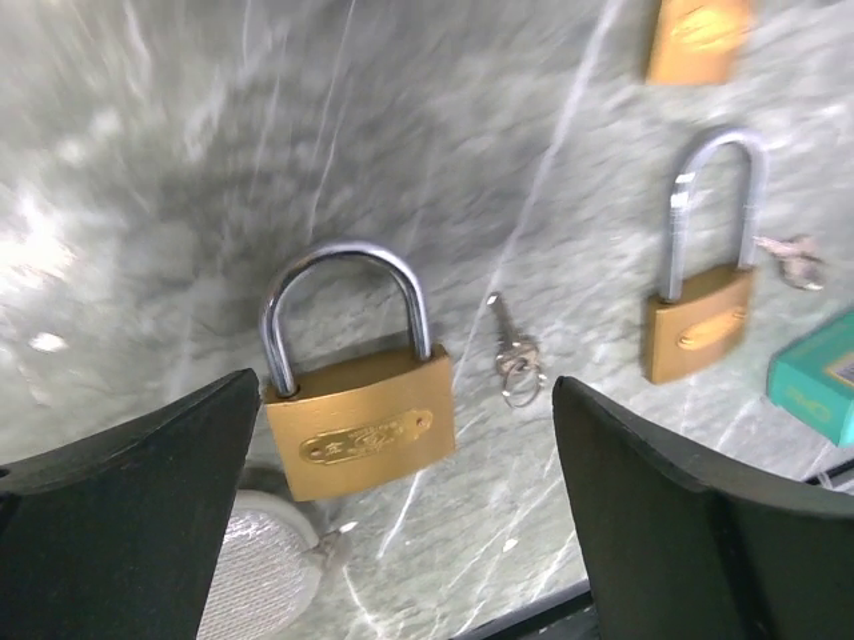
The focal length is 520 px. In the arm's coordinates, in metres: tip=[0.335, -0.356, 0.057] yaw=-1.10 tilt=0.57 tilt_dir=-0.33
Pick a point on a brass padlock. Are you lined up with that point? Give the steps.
Brass padlock: pixel (366, 420)
Where the gripper would land: (357, 318)
Offset right in the picture ≈ -0.004 m
Offset up in the picture ≈ -0.032 m
Picture right, in the arm's axes = (cos(yaw), sin(yaw)) = (cos(-1.10), sin(-1.10)) = (0.454, -0.891)
Picture up, in the arm's axes = (-sin(yaw), cos(yaw)) = (0.891, 0.454)
Move = offset right × picture right + offset up × picture up = -0.004 × (0.454, -0.891) + (-0.032) × (0.891, 0.454) = (-0.030, -0.011) m
New position = tip + move = (0.335, -0.356) + (-0.030, -0.011) = (0.305, -0.367) m
Distance to move = √((-0.030)² + (-0.011)²) = 0.032 m
Lined up (within 0.02 m)? 0.032 ≥ 0.02, so no
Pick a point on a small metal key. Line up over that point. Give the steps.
Small metal key: pixel (802, 267)
Where the gripper would land: (357, 318)
Offset right in the picture ≈ 0.241 m
Offset up in the picture ≈ -0.016 m (measured in the arm's xy plane; from this camera angle, the point appears above the landing spot)
Picture right, in the arm's axes = (cos(yaw), sin(yaw)) = (cos(-1.10), sin(-1.10)) = (0.454, -0.891)
Picture up, in the arm's axes = (-sin(yaw), cos(yaw)) = (0.891, 0.454)
Move = offset right × picture right + offset up × picture up = 0.241 × (0.454, -0.891) + (-0.016) × (0.891, 0.454) = (0.095, -0.222) m
New position = tip + move = (0.335, -0.356) + (0.095, -0.222) = (0.430, -0.578) m
Distance to move = √(0.095² + (-0.222)²) = 0.241 m
Lined up to begin with (within 0.02 m)? 0.241 ≥ 0.02, so no
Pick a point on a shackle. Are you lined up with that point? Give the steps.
Shackle: pixel (368, 252)
Where the gripper would land: (357, 318)
Offset right in the picture ≈ 0.005 m
Offset up in the picture ≈ 0.025 m
Picture right, in the arm's axes = (cos(yaw), sin(yaw)) = (cos(-1.10), sin(-1.10)) = (0.454, -0.891)
Picture up, in the arm's axes = (-sin(yaw), cos(yaw)) = (0.891, 0.454)
Move = offset right × picture right + offset up × picture up = 0.005 × (0.454, -0.891) + 0.025 × (0.891, 0.454) = (0.025, 0.007) m
New position = tip + move = (0.335, -0.356) + (0.025, 0.007) = (0.360, -0.349) m
Distance to move = √(0.025² + 0.007²) = 0.026 m
Lined up (within 0.02 m)? 0.026 ≥ 0.02, so no
